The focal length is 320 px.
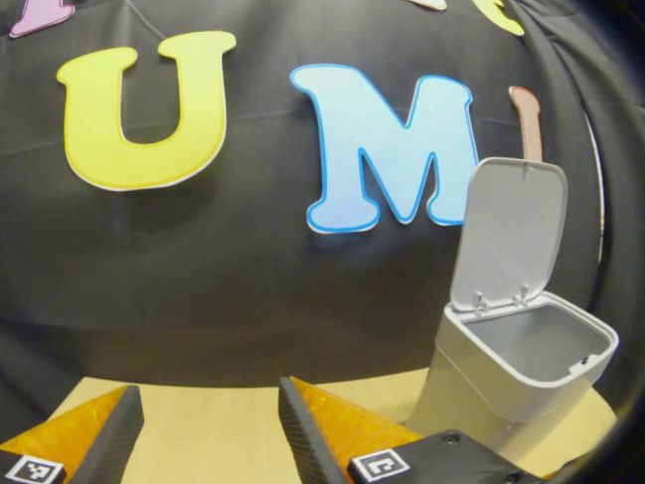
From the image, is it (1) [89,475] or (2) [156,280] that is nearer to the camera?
(1) [89,475]

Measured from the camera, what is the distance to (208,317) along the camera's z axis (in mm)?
553

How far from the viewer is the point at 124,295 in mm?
497

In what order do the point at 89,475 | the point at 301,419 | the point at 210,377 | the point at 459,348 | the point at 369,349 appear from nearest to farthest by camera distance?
1. the point at 89,475
2. the point at 301,419
3. the point at 459,348
4. the point at 210,377
5. the point at 369,349

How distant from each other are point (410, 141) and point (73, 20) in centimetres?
75.7

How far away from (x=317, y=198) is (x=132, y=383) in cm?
58.5

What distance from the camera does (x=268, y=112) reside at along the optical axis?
0.520m

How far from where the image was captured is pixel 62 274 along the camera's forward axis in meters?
0.449

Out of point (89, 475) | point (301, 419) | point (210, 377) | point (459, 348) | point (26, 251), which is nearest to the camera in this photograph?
point (89, 475)

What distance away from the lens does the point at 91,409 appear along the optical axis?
86 millimetres

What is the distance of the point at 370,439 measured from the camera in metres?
0.091

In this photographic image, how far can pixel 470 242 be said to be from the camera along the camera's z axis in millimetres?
376

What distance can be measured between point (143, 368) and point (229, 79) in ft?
2.224

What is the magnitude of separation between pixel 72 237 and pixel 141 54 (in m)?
0.429

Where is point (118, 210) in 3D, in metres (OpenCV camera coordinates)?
(-0.349, -0.067, 0.467)

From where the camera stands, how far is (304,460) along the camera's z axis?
0.296 feet

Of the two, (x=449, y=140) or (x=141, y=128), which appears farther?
(x=449, y=140)

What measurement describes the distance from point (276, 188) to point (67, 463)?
530mm

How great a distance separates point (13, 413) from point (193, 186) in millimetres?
888

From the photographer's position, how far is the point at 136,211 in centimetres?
47.8

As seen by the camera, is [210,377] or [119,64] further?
[210,377]

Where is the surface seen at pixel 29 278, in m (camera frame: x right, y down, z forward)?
(-0.566, 0.087, 0.425)

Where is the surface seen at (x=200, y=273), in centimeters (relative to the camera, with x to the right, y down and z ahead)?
(-21.6, 6.5, 53.3)
